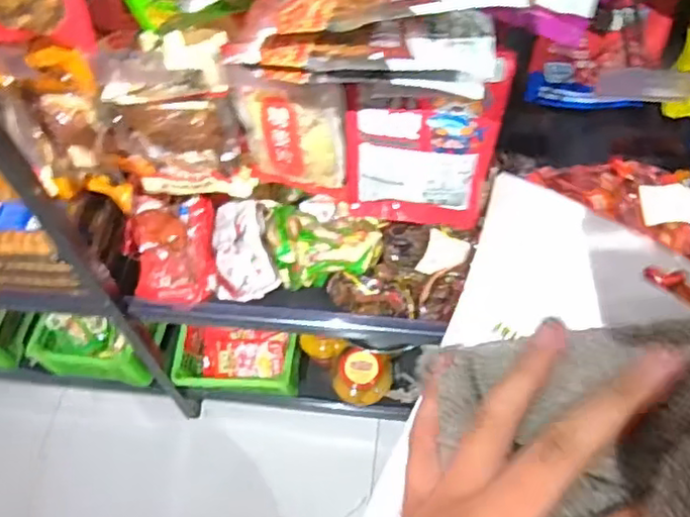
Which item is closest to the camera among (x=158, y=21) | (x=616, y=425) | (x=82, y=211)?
(x=616, y=425)

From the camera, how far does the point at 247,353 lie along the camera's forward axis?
143.2 centimetres

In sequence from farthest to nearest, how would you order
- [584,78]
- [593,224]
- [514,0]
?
1. [584,78]
2. [514,0]
3. [593,224]

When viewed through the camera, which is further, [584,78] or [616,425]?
[584,78]

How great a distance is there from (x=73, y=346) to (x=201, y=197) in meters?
0.573

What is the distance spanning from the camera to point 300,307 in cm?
119.3

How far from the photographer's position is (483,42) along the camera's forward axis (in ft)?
2.113

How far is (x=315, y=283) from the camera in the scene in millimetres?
1136

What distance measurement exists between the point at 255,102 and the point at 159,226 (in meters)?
0.426

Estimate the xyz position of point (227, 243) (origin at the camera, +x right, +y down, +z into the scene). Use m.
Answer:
(-0.205, -0.026, 1.142)

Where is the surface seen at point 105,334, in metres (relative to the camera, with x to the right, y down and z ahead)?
(-0.544, 0.173, 1.486)

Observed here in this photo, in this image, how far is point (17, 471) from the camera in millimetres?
2146

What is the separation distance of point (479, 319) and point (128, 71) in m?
0.646

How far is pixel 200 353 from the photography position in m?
1.460

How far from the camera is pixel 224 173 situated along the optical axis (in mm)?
975

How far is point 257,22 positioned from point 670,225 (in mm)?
774

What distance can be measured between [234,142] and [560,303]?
71.8 cm

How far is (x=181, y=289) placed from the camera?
3.833 ft

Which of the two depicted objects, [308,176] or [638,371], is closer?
[638,371]

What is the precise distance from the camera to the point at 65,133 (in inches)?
35.66

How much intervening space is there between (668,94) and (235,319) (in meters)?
0.805

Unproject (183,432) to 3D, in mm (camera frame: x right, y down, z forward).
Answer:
(-402, 433, 1626)

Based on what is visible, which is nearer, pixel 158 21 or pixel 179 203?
pixel 158 21
